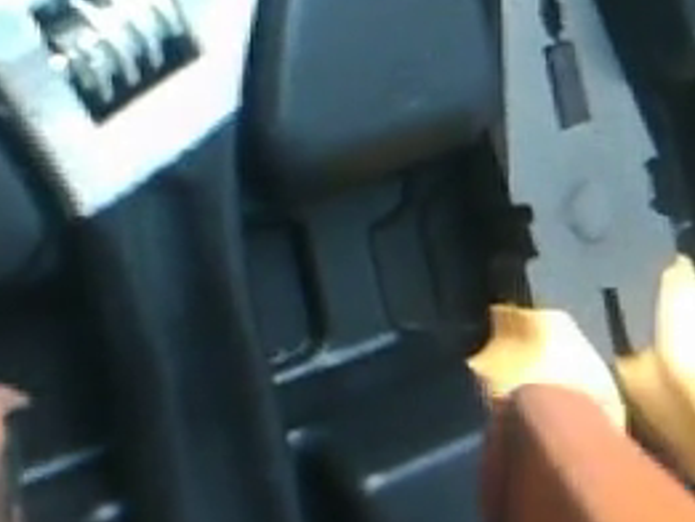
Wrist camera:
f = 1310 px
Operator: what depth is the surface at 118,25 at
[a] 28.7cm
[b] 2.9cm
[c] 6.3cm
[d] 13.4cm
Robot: d
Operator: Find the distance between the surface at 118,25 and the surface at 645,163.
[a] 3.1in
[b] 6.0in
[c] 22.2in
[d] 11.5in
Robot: a
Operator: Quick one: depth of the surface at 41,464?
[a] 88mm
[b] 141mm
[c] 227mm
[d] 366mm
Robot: b
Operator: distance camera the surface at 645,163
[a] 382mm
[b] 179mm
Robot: b
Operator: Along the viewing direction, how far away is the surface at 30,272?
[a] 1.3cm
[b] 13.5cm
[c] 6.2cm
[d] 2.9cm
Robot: b
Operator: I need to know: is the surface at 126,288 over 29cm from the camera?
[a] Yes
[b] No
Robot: b
